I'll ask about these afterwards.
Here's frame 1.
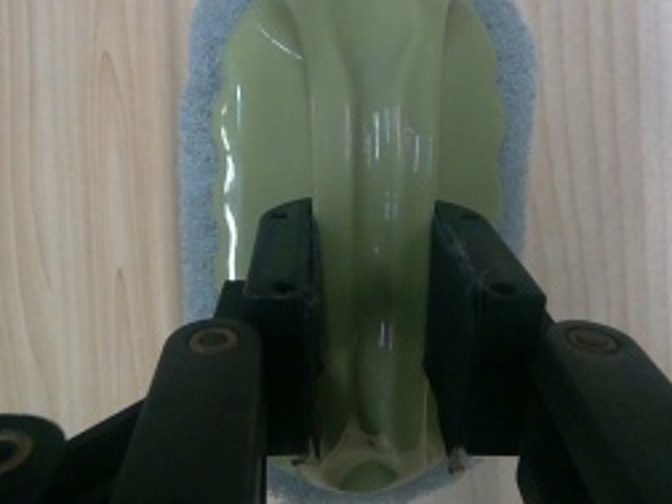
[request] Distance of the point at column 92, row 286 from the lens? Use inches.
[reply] approx. 10.6 inches
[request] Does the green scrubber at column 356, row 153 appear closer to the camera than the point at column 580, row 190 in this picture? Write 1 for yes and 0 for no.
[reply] 1
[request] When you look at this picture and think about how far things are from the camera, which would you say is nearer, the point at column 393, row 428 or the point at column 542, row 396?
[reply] the point at column 542, row 396
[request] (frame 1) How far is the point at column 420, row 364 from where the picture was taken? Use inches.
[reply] approx. 3.9 inches
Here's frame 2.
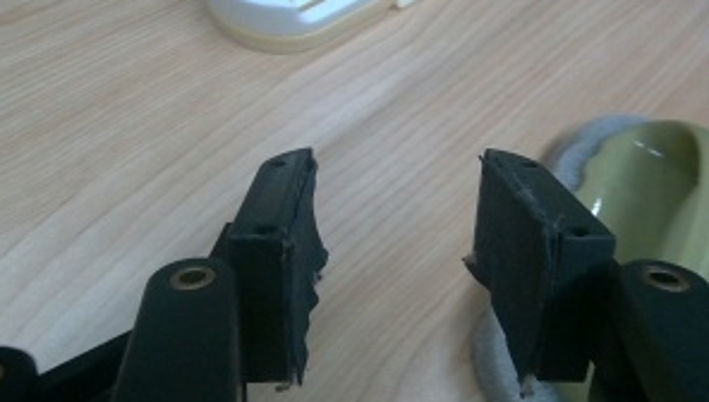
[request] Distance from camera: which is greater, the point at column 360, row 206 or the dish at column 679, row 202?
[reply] the point at column 360, row 206
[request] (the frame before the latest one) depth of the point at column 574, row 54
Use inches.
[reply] approx. 7.0 inches
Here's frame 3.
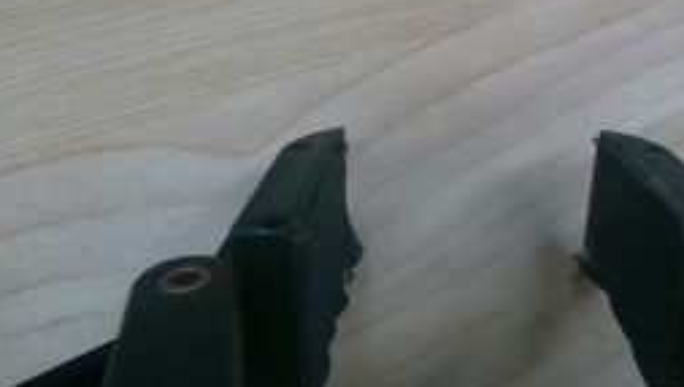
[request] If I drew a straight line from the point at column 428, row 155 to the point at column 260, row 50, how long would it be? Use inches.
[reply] approx. 1.8 inches
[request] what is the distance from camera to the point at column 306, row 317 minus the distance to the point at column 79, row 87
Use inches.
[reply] approx. -2.3 inches
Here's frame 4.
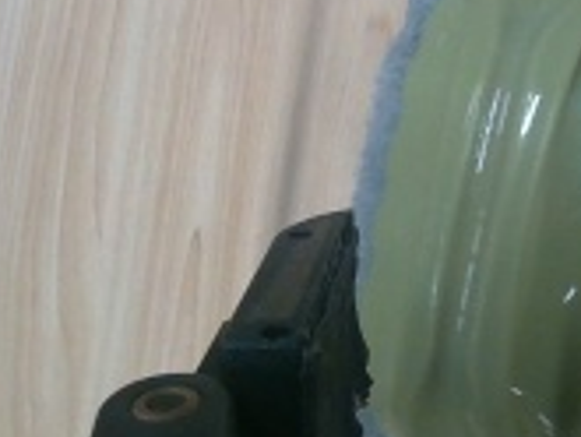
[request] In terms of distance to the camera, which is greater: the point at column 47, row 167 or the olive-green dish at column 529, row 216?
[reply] the point at column 47, row 167
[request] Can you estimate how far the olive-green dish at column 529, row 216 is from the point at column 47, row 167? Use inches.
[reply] approx. 9.1 inches
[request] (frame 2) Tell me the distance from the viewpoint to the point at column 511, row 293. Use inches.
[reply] approx. 3.6 inches
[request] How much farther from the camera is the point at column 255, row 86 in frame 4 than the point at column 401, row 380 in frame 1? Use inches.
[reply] 6.5 inches
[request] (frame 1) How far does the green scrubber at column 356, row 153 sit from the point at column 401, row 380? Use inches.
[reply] approx. 1.5 inches
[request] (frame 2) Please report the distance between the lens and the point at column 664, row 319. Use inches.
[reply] approx. 2.5 inches
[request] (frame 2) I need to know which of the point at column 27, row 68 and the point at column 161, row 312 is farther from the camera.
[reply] the point at column 27, row 68
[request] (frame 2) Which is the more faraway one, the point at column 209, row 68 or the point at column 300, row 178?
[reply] the point at column 209, row 68
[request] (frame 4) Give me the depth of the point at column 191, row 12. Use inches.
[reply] approx. 11.1 inches
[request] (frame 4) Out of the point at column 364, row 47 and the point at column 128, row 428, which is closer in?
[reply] the point at column 128, row 428
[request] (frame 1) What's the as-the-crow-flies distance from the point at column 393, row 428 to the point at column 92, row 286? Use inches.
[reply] approx. 8.3 inches
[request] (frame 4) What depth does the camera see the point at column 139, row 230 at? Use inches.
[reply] approx. 11.4 inches
